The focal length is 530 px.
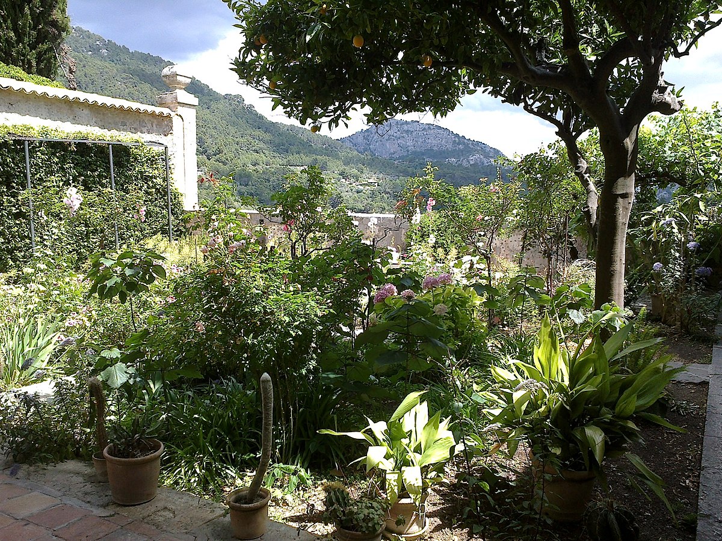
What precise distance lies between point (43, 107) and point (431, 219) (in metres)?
6.08

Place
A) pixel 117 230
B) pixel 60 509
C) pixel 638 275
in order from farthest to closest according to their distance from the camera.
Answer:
1. pixel 117 230
2. pixel 638 275
3. pixel 60 509

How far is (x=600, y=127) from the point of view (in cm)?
324

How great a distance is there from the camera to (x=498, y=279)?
5.47 m

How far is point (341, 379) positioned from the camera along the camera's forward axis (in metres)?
2.48

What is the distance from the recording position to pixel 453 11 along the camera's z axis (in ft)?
8.21

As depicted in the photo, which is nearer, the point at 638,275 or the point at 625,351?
the point at 625,351

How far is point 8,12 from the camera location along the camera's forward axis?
10914 mm

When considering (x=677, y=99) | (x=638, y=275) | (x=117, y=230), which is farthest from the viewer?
(x=117, y=230)

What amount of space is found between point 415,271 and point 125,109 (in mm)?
7370

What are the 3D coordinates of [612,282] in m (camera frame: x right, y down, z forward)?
(1.61, 0.08, 3.39)

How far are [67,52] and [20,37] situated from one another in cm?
217

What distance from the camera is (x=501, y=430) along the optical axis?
231cm

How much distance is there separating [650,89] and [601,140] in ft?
1.24

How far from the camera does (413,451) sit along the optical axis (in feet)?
7.16

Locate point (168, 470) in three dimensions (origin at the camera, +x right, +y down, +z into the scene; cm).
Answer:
(-90, 94, 247)

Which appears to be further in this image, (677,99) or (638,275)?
(638,275)

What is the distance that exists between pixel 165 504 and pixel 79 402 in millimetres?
839

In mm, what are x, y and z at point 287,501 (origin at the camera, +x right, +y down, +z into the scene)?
(-312, 976, 2234)

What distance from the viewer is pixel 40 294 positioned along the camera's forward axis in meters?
4.66

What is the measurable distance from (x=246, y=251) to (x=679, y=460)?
236 cm

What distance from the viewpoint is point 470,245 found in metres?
5.85

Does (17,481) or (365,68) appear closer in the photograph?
(17,481)
